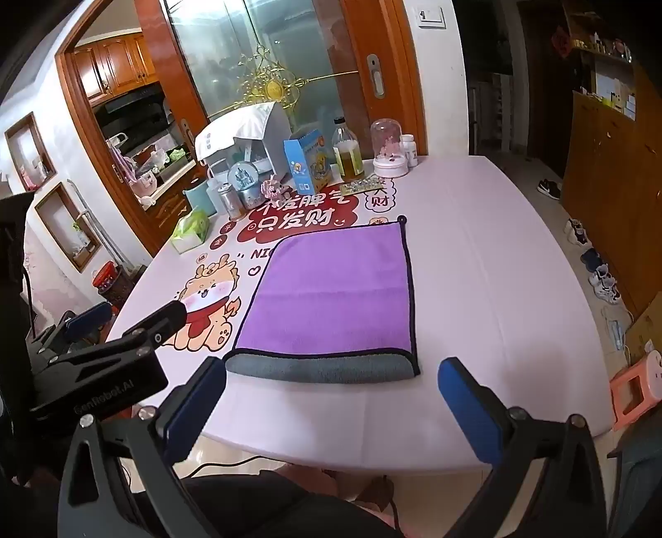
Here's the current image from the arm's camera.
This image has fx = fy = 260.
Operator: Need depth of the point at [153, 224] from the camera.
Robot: about 133.8 centimeters
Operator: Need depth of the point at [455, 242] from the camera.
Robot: about 45.5 centimeters
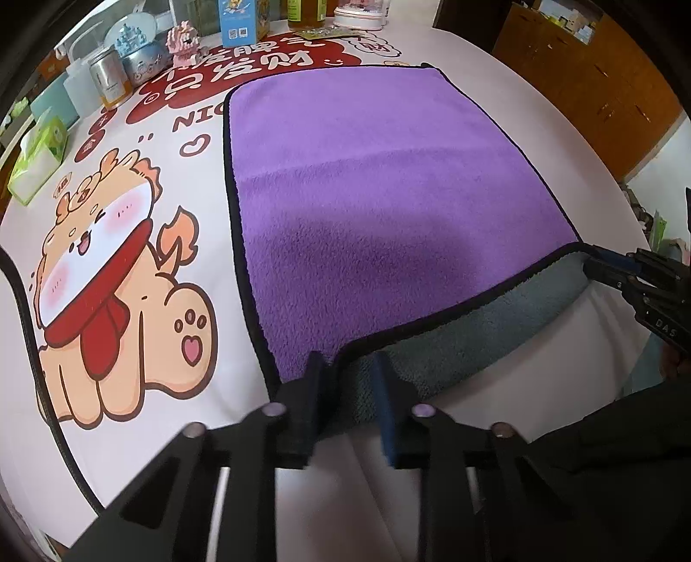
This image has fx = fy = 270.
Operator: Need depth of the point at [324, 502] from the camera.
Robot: about 10.8 centimeters
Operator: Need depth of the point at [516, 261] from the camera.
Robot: about 16.1 centimeters
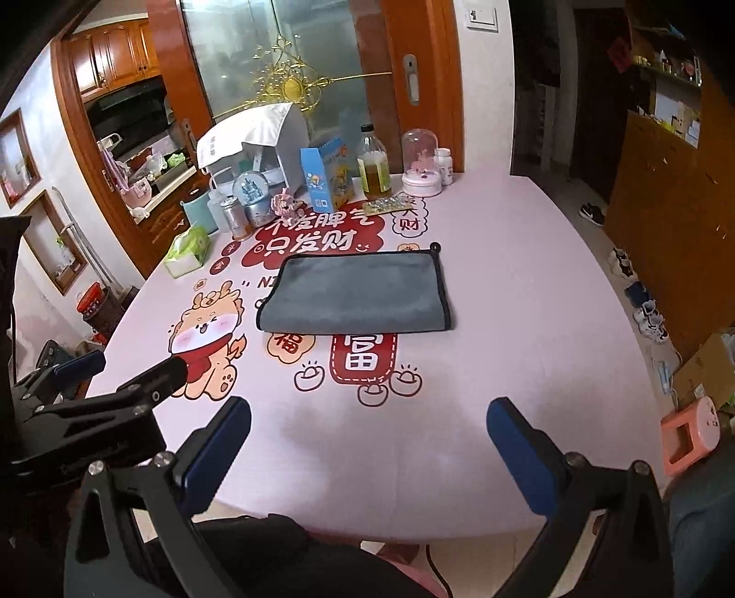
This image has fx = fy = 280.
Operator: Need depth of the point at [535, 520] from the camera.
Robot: about 21.2 centimeters
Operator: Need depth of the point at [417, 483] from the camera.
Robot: about 27.2 centimeters
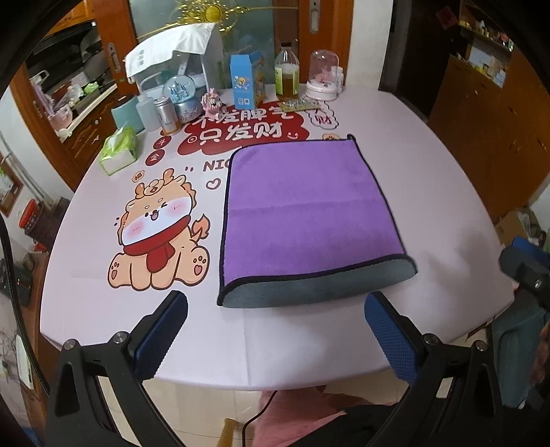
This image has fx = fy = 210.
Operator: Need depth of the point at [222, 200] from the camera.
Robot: about 37.1 centimeters
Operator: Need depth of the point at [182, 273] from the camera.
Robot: about 30.2 centimeters
